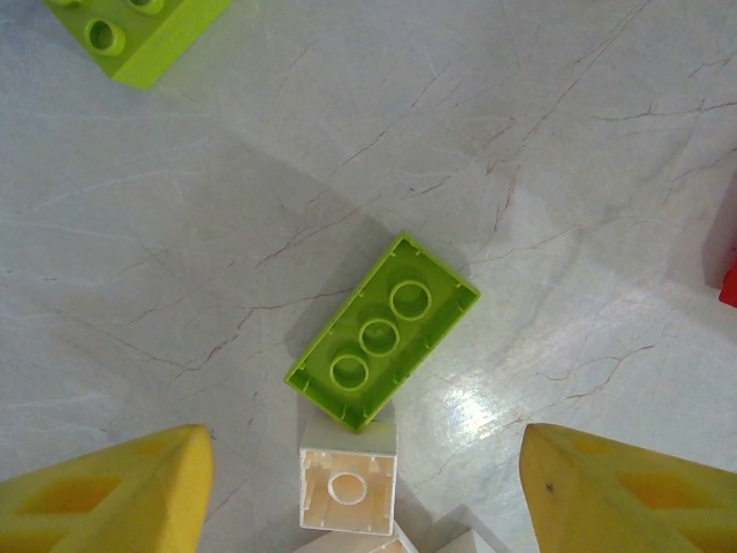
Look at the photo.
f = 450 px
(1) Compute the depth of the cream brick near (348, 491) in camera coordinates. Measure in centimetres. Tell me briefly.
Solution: Along the camera's viewing axis, the cream brick near (348, 491) is 15.0 cm out.
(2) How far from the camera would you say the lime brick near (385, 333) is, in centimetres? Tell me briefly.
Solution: The z-distance from the camera to the lime brick near (385, 333) is 14.8 cm.
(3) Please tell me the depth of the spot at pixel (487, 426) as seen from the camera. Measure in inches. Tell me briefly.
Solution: The distance from the camera to the spot at pixel (487, 426) is 6.4 in.
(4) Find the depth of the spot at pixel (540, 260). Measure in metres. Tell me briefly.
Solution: The range from the camera to the spot at pixel (540, 260) is 0.148 m.
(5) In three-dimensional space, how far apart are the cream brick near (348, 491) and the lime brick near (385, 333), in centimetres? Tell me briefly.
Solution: The cream brick near (348, 491) and the lime brick near (385, 333) are 5.4 cm apart.
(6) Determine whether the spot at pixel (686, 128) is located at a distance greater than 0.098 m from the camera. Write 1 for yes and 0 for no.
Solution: 1
